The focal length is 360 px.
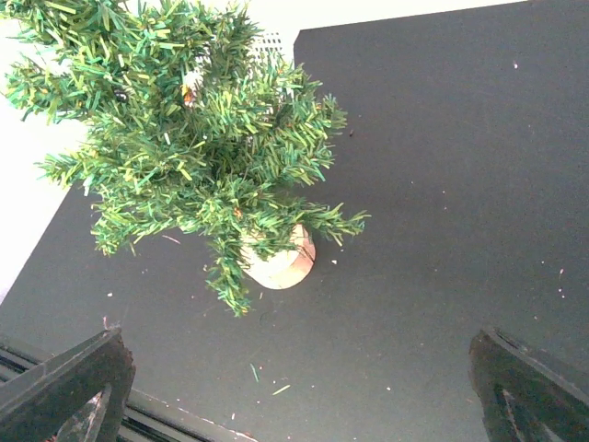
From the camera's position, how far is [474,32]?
0.568 meters

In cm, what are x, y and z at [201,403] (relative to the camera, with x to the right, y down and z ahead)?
(-11.0, 22.3, 44.0)

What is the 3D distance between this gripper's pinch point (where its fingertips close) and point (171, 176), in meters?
0.162

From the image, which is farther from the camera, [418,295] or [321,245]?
[321,245]

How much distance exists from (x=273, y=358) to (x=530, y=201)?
35.7cm

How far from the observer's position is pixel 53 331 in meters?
0.576

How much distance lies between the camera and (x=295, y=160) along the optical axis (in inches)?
10.81

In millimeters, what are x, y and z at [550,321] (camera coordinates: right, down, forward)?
(261, 100, 357)

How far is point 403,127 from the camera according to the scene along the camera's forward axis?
1.735 feet

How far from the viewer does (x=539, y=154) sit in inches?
17.34

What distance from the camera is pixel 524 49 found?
0.520 meters

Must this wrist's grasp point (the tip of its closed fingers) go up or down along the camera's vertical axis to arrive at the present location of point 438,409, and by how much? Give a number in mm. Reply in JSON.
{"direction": "down", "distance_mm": 153}

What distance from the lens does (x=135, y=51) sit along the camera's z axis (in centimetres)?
17.9

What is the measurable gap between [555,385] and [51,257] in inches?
30.58

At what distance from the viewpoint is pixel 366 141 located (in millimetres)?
540

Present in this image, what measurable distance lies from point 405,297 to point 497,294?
0.096 meters

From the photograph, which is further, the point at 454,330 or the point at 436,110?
the point at 436,110

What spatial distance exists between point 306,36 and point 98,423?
0.756m

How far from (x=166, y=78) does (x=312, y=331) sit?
1.083ft

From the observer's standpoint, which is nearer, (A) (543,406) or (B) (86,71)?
(A) (543,406)

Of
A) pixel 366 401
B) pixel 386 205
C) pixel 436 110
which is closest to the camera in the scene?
pixel 366 401

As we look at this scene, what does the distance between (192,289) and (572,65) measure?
0.609 metres

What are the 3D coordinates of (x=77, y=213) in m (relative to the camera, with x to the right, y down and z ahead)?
(-0.416, -0.018, 0.697)

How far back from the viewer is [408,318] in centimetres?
40.5

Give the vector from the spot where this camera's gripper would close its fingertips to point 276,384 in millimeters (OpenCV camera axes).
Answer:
(-19, 157, 324)

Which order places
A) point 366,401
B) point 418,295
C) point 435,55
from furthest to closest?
point 435,55 > point 418,295 > point 366,401

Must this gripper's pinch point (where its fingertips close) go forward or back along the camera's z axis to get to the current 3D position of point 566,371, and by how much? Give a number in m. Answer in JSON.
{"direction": "back", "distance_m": 0.028}
